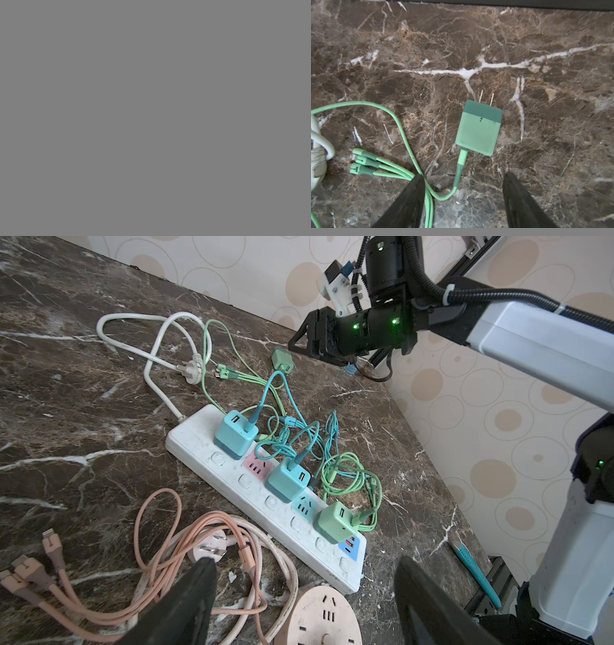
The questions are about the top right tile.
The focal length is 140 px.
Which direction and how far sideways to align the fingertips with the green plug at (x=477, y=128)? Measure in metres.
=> 0.015 metres right.
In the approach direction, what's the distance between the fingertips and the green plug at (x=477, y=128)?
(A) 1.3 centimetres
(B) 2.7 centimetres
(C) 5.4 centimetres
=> (C)
